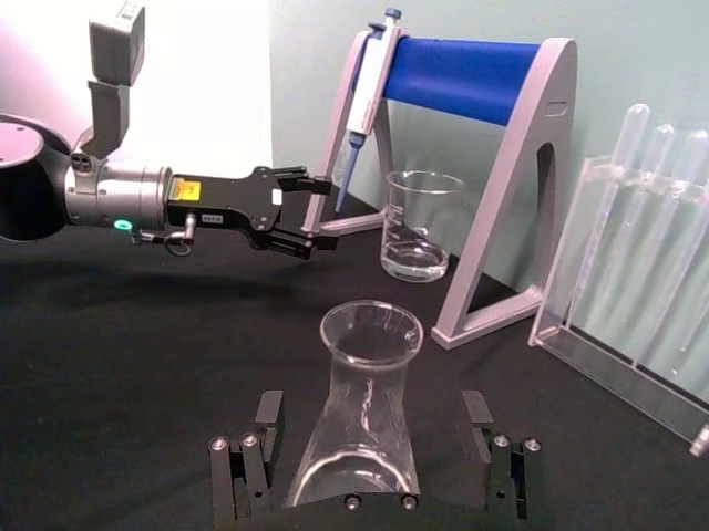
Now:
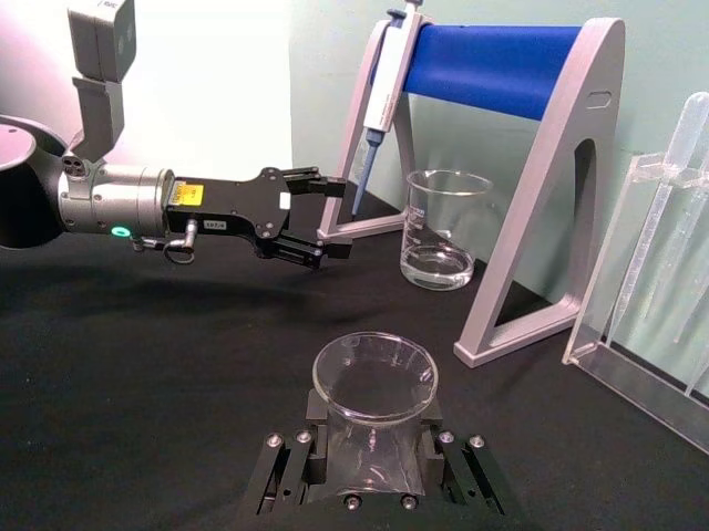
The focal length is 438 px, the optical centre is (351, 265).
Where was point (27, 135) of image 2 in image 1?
[34, 134]
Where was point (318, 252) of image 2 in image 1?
[309, 244]
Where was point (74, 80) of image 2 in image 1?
[90, 83]
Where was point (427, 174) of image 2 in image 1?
[405, 174]
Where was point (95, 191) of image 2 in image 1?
[100, 187]
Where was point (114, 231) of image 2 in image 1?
[117, 224]
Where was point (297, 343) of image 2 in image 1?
[287, 330]
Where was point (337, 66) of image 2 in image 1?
[317, 72]
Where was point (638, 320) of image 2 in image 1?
[594, 305]
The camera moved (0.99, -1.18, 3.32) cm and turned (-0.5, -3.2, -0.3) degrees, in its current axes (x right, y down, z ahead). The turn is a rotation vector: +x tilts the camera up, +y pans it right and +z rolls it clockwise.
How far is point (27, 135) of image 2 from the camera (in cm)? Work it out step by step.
Same point in image 1: (34, 134)
Lens distortion: small
Without the rotation = (34, 134) rotated by (0.5, 3.2, 0.3) degrees = (70, 133)
Disparity in x = 70 - 27 = 43 px
Pixels from centre = 70 - 351 = -281 px
Depth = (focal length × move right - pixels from centre × move ahead) / disparity = (438 × 0.99 - (-281) × 3.32) / 43 = (433.62 - (-932.92)) / 43 = 1366.54 / 43 = 31.8 cm
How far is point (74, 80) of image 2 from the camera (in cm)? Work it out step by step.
Same point in image 1: (90, 83)
Lens distortion: small
Without the rotation = (90, 83) rotated by (0.5, 3.2, 0.3) degrees = (122, 83)
Disparity in x = 122 - 74 = 48 px
Pixels from centre = 122 - 351 = -229 px
Depth = (focal length × move right - pixels from centre × move ahead) / disparity = (438 × 0.99 - (-229) × 3.32) / 48 = (433.62 - (-760.28)) / 48 = 1193.9 / 48 = 24.9 cm
